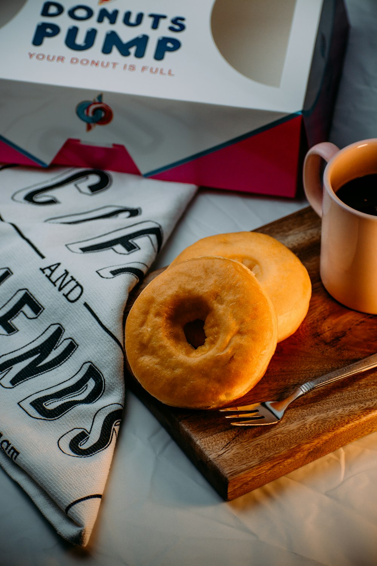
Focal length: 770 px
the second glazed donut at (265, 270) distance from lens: 499 millimeters
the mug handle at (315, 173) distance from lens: 529 millimeters
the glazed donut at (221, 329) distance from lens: 463 millimeters
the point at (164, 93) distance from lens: 566 millimeters
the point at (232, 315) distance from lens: 462 millimeters
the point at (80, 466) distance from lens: 465 millimeters
